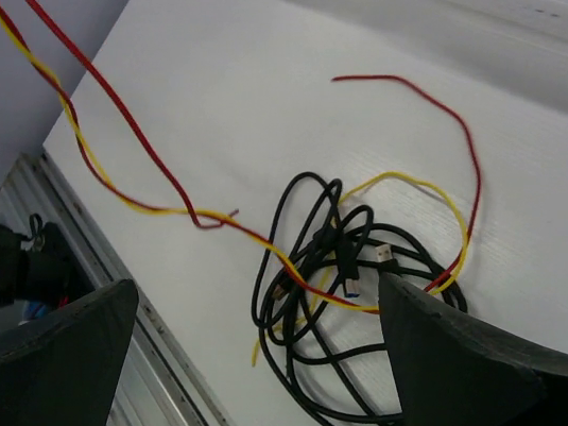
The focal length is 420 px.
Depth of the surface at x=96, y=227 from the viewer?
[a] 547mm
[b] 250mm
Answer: a
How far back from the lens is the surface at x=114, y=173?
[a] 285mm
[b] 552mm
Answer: b
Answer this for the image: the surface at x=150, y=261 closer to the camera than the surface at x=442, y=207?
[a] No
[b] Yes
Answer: a
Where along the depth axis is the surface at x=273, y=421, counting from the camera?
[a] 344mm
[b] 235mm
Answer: a
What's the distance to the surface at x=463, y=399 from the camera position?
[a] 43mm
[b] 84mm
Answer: b
